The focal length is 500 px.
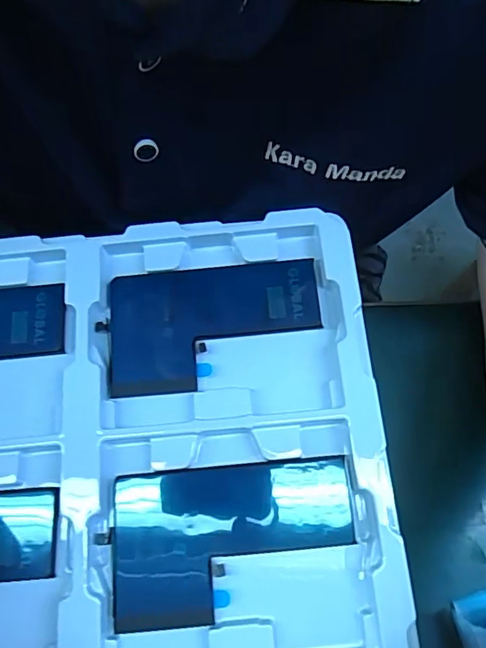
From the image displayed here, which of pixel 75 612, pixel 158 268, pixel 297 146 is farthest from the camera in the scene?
pixel 158 268

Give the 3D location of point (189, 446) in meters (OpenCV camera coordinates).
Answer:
(-0.025, 0.059, 0.241)

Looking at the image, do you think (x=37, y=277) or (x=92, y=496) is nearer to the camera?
(x=92, y=496)

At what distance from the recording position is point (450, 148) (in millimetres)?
238

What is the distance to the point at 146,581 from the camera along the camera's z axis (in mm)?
224

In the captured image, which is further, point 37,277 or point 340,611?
point 37,277

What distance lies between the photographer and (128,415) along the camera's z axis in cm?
24.7

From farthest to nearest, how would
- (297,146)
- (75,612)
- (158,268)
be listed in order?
(158,268), (297,146), (75,612)

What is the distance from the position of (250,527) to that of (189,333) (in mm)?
98

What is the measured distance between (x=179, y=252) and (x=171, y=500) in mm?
126

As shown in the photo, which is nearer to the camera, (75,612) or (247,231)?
(75,612)

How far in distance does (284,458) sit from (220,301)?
8.5 centimetres

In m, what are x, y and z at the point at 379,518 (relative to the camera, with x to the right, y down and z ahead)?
(0.061, 0.086, 0.223)

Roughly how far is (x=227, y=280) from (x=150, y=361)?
57 mm

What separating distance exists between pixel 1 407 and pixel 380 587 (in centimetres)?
19.9

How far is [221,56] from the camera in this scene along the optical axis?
0.546 ft

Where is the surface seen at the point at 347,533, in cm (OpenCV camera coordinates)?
(4.7, 9.5, 22.7)

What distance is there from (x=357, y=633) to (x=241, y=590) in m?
0.05

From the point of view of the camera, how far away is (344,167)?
0.809 ft

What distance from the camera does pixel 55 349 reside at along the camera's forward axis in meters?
0.26

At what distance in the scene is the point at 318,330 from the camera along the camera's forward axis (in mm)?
261

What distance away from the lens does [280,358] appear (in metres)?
0.26

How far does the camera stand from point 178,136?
0.23 meters
